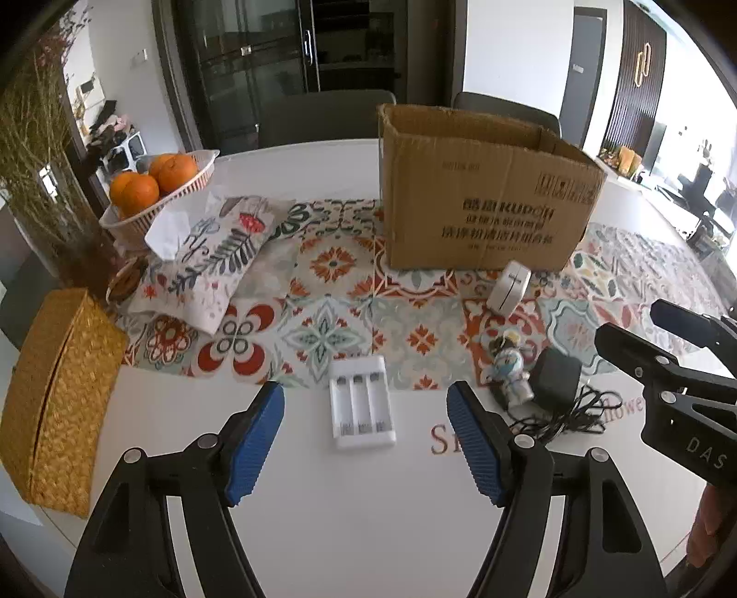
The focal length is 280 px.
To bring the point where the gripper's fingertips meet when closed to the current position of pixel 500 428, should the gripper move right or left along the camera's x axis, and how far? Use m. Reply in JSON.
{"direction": "right", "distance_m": 0.045}

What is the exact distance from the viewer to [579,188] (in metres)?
0.201

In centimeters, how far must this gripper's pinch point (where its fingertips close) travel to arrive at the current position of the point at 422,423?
11.0

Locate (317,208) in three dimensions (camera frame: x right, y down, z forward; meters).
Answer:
(-0.071, -0.156, 0.397)

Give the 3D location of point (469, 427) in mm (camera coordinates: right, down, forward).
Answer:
(37, 40, 89)

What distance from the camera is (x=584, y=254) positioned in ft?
1.084

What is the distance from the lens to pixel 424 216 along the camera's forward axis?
0.247 m

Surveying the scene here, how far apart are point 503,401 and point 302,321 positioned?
0.663 feet

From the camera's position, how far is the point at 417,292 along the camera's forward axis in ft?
0.963

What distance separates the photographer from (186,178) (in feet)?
1.137

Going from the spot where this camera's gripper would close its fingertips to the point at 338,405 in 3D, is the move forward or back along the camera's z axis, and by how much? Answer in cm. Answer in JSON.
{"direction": "forward", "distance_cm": 8.9}

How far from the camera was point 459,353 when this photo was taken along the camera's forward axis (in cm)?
25.0

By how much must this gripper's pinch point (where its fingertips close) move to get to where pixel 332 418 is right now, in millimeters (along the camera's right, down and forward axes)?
(-26, 48, 79)

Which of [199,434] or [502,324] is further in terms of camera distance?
[502,324]

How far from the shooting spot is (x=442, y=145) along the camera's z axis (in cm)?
18.9

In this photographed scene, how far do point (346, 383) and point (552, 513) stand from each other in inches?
8.60

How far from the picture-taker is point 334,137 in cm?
60.9

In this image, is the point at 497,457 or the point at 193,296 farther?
the point at 193,296

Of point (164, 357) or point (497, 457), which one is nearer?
point (497, 457)

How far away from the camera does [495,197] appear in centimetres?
22.5

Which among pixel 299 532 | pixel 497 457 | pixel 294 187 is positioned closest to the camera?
pixel 497 457

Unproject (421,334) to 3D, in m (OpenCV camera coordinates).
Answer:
(0.053, 0.020, 0.264)

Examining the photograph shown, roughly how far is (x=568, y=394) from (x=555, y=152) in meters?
0.300

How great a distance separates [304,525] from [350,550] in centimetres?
4.0

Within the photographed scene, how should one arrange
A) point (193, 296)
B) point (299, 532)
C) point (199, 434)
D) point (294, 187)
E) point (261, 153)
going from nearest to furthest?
point (299, 532) → point (199, 434) → point (193, 296) → point (294, 187) → point (261, 153)

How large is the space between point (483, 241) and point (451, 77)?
1337mm

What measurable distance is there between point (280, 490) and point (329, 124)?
0.737 meters
